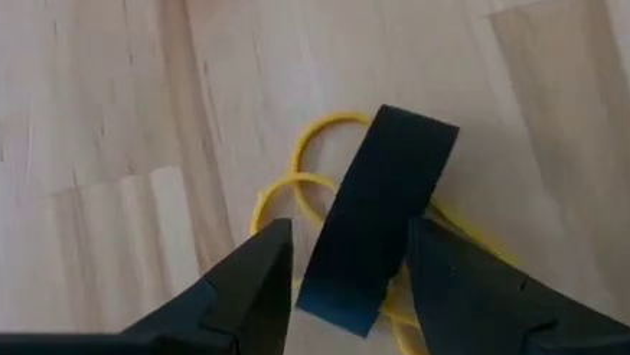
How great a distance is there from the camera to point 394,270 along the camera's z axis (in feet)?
0.346

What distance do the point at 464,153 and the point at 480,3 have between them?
0.141 ft

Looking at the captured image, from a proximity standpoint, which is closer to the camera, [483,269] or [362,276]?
[483,269]

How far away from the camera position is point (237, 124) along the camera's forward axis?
0.132 m

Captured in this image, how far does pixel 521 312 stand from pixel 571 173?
69mm

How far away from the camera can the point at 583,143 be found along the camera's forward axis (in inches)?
4.69

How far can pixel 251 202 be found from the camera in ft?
0.420

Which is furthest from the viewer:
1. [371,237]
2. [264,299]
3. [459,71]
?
[459,71]

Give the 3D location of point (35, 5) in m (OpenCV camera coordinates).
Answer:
(-0.090, -0.055, 0.146)

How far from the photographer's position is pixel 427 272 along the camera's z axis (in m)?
0.092

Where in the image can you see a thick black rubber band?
(375,208)

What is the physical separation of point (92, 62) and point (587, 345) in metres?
0.143

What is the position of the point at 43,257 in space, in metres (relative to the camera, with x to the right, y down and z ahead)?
(-0.077, 0.023, 0.133)

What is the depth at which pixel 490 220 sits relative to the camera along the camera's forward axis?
0.119 meters

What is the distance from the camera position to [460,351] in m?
0.079

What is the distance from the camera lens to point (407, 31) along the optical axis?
0.424 ft

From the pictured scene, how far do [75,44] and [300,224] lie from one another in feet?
0.296

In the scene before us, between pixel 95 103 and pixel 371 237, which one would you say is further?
pixel 95 103
